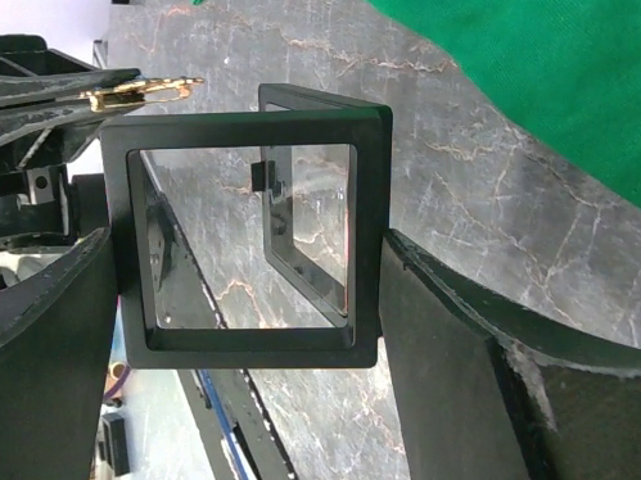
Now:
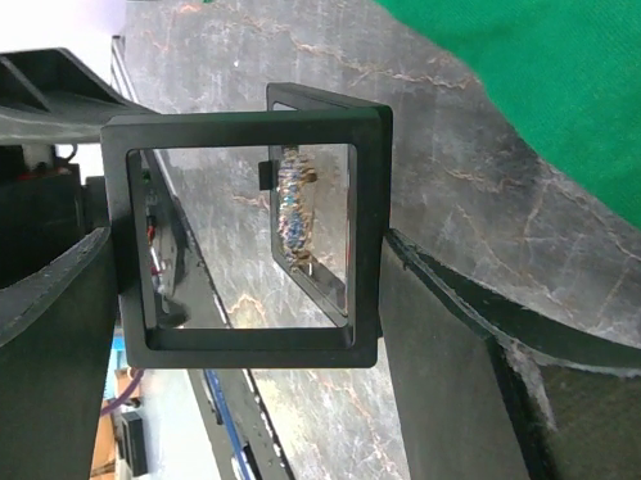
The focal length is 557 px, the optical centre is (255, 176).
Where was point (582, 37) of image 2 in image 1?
[540, 22]
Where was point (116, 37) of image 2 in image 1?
[98, 42]
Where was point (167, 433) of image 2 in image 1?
[151, 430]
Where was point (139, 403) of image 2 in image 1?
[121, 403]
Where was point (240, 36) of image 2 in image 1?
[230, 35]
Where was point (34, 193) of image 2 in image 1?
moved
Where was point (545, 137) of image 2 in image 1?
[511, 108]
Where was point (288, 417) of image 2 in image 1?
[278, 391]
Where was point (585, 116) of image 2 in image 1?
[543, 87]
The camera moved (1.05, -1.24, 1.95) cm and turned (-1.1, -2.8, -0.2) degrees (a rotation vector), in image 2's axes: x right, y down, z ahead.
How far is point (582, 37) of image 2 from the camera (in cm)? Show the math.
Match in image 1: (540, 22)
Lens distortion: small
Without the rotation = (540, 22) rotated by (1.1, 2.8, 0.2) degrees = (578, 7)
Disparity in y = 7 - 37 = -30 px
Pixels from centre = 7 - 176 = -169 px
Depth = (focal length × move down - pixels from centre × move ahead) / disparity = (557 × (-1.24) - (-169) × 1.95) / (-30) = (-690.68 - (-329.55)) / (-30) = -361.13 / (-30) = 12.0 cm
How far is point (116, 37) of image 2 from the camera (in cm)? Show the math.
Match in image 1: (98, 42)
Lens distortion: small
Without the rotation = (98, 42) rotated by (1.1, 2.8, 0.2) degrees = (127, 32)
Disparity in x = 127 - 116 = 11 px
Pixels from centre = 127 - 255 = -128 px
Depth = (focal length × move right - pixels from centre × move ahead) / disparity = (557 × 1.05 - (-128) × 1.95) / 11 = (584.85 - (-249.6)) / 11 = 834.45 / 11 = 75.9 cm
